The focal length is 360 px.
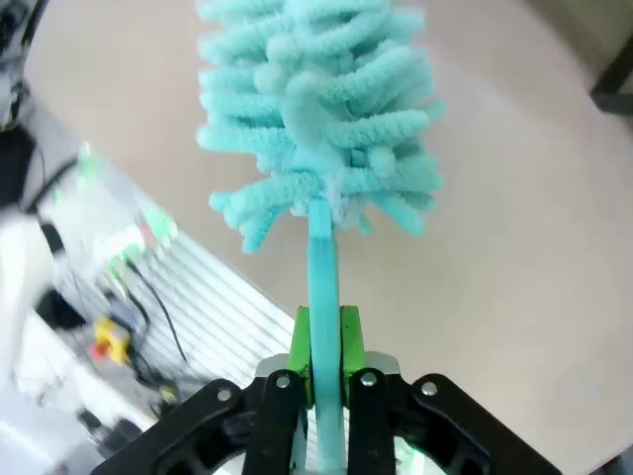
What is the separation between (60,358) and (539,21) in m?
0.99

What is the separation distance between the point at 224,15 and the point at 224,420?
0.13 meters

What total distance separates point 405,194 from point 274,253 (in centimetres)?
27.9

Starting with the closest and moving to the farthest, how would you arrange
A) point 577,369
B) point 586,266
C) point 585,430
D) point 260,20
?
point 260,20 < point 586,266 < point 577,369 < point 585,430

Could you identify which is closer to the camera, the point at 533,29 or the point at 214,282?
the point at 533,29

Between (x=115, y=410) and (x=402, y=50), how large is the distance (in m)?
0.87

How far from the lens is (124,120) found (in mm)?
353

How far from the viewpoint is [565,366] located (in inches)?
14.21

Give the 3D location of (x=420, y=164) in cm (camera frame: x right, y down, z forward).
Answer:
(3.1, -2.4, 10.2)

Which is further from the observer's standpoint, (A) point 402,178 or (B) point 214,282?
(B) point 214,282

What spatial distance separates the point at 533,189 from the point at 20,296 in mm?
589

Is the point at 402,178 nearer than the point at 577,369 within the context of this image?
Yes

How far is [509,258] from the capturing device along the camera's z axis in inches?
12.85

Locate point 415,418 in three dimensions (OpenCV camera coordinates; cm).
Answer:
(2.8, 4.9, 8.9)

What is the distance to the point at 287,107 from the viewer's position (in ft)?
0.29

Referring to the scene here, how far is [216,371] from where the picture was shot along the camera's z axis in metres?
0.67

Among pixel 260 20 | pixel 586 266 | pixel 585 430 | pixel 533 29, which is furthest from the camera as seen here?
pixel 585 430

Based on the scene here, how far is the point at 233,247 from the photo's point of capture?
0.39 meters

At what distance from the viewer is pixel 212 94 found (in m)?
0.10

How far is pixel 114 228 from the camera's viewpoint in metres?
0.50

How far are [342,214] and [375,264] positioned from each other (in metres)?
0.26

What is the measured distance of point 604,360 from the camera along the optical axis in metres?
0.34

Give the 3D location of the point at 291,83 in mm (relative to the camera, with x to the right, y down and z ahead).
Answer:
(-7, -43, 88)
